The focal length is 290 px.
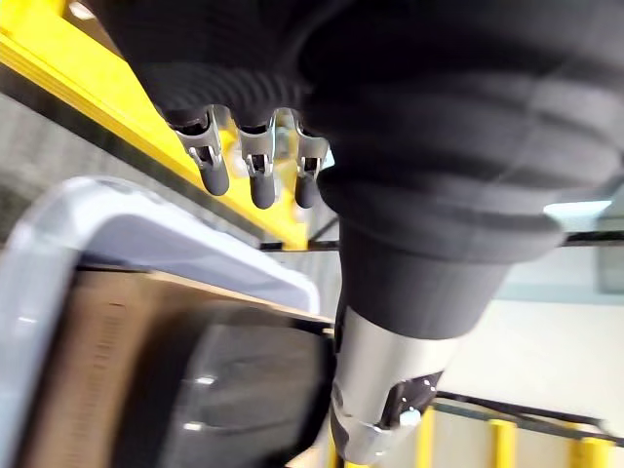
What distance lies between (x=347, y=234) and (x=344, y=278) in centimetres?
1.4

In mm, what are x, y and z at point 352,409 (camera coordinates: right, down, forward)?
(11, 55, 100)

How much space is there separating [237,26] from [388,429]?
12.0 cm

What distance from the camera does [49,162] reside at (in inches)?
23.14

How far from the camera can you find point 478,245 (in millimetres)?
61

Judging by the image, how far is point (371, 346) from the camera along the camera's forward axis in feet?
0.27

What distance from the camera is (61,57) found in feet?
1.34

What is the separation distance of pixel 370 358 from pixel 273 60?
0.08 m

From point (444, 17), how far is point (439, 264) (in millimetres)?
45

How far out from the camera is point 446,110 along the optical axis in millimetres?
49

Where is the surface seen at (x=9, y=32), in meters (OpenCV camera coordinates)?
(-0.385, -0.265, 0.354)

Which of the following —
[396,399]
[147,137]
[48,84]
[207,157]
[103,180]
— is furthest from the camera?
[147,137]

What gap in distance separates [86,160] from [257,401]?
702mm

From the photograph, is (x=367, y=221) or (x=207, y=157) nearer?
(x=367, y=221)

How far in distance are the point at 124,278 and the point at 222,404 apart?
0.10 metres

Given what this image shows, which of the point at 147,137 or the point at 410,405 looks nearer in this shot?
the point at 410,405

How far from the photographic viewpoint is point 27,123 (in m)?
0.55

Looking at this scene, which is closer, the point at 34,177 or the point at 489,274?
the point at 489,274

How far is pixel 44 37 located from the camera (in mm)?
385

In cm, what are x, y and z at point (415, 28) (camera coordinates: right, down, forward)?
(1.5, -3.3, 4.4)

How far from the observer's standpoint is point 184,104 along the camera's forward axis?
9.0cm

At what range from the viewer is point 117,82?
0.48m

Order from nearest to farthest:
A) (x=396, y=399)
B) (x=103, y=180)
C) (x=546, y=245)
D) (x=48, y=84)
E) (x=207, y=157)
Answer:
(x=546, y=245) → (x=396, y=399) → (x=207, y=157) → (x=103, y=180) → (x=48, y=84)
